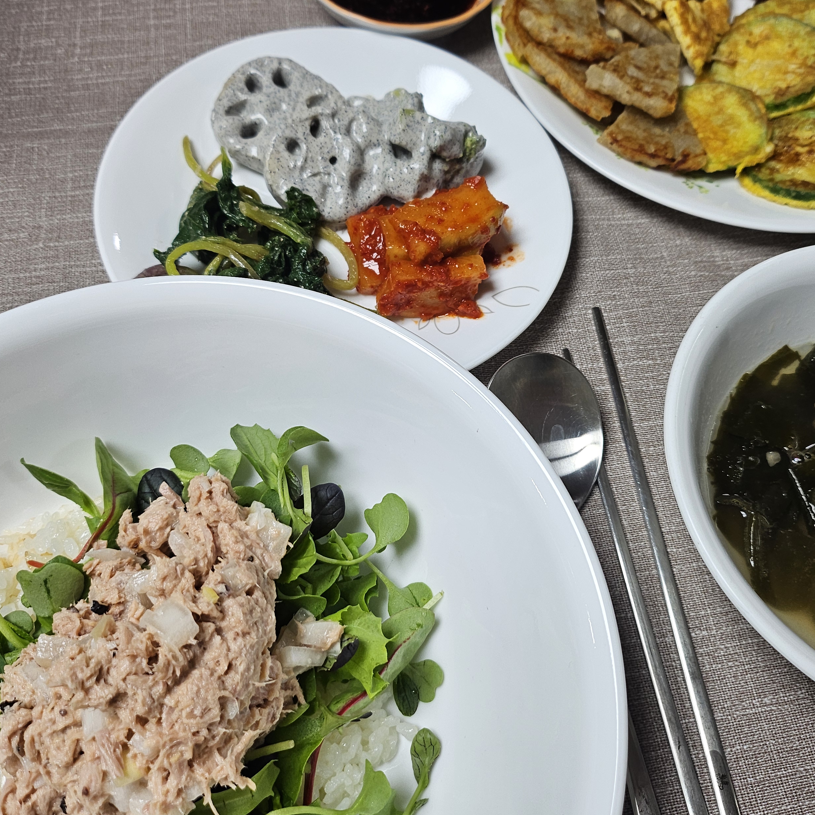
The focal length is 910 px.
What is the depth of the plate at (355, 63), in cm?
33.9
